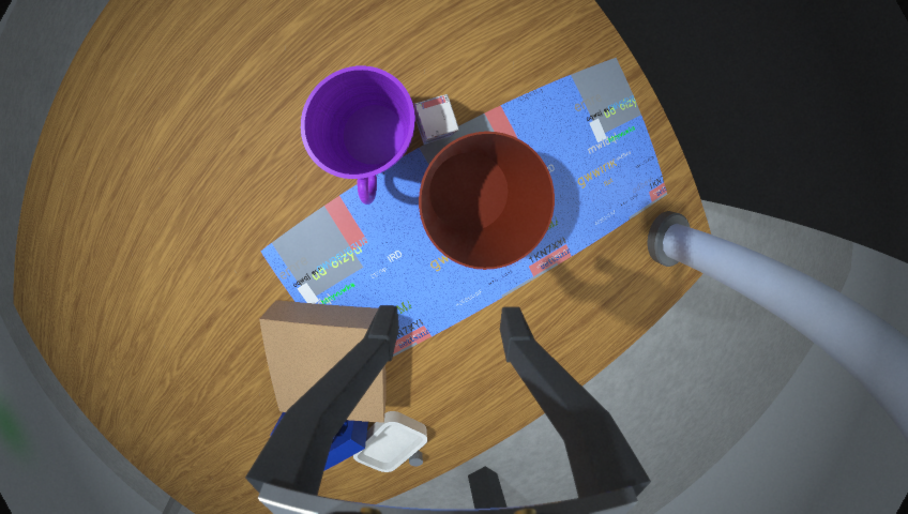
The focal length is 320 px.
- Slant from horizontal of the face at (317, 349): 0°
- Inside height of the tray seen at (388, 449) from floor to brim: 1.8 cm
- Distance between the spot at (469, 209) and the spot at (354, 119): 17.8 cm
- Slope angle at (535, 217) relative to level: 84°
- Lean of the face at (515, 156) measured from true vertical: 7°
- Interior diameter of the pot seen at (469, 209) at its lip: 12.3 cm
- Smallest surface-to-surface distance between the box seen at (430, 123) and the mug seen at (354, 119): 0.5 cm
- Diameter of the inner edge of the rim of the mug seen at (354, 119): 9.1 cm
